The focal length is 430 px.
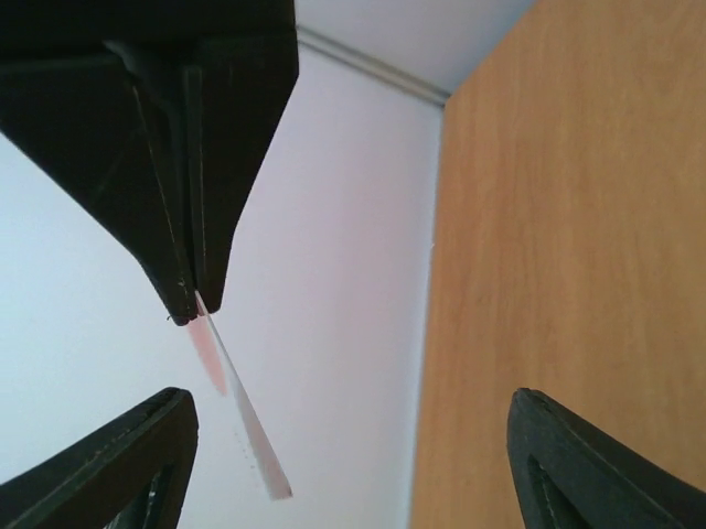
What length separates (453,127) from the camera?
2.338 ft

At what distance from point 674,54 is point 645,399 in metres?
0.279

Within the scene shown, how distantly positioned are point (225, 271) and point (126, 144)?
4.6 cm

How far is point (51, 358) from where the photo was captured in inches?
17.59

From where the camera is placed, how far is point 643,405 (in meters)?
0.295

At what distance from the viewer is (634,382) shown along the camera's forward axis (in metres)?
0.305

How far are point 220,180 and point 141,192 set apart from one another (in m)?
0.015

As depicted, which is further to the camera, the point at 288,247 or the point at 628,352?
the point at 288,247

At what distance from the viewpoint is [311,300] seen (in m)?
0.585

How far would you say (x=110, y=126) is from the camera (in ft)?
0.219

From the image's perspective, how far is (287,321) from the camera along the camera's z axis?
562 millimetres

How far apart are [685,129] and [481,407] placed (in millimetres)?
306

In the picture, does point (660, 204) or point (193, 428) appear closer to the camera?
point (193, 428)

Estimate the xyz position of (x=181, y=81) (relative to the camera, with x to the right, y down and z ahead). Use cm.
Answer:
(-2.9, -3.1, 7.3)

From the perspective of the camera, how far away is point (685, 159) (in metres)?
0.317

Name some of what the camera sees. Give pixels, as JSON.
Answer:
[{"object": "card", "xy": [237, 413]}]

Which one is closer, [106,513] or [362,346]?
[106,513]

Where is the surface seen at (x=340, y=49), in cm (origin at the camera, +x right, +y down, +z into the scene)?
(-1.6, -36.3, 73.5)
